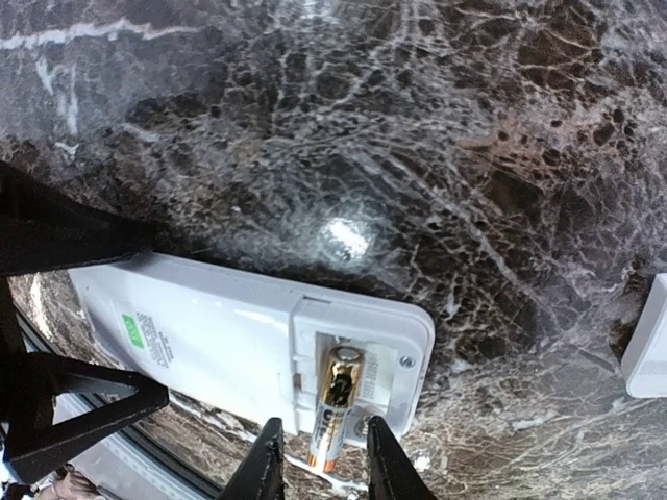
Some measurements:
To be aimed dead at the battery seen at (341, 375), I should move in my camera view up.
